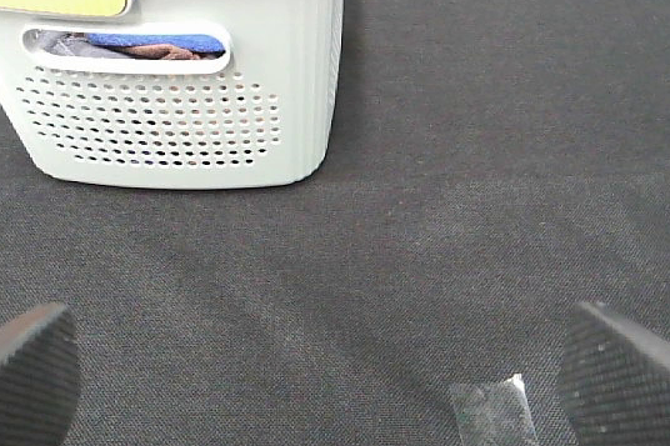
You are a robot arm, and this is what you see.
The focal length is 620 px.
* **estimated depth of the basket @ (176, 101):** 15 in
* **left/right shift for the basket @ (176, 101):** 3 in to the left
